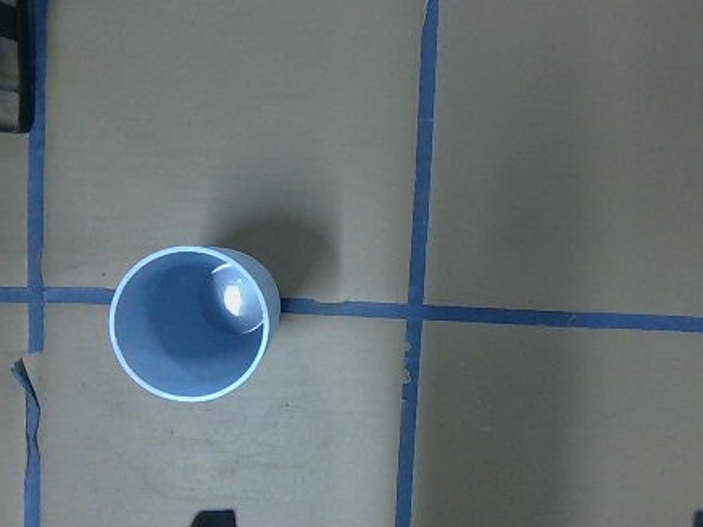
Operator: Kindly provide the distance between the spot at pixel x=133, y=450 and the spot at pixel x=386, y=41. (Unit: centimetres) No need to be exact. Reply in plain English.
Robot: The estimated distance from the spot at pixel x=386, y=41 to the spot at pixel x=133, y=450 is 31 centimetres.
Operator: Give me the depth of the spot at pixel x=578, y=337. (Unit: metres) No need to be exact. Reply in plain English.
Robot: From the viewpoint of this photo, the spot at pixel x=578, y=337 is 0.47 metres away.
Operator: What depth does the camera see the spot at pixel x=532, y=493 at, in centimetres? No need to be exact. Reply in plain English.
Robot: The spot at pixel x=532, y=493 has a depth from the camera of 48 centimetres.
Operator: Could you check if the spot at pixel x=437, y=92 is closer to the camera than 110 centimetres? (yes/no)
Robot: yes
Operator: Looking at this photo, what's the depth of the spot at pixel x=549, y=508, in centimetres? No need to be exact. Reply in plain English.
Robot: The z-distance from the camera to the spot at pixel x=549, y=508 is 48 centimetres.
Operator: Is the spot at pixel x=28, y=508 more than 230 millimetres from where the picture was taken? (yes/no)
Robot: yes
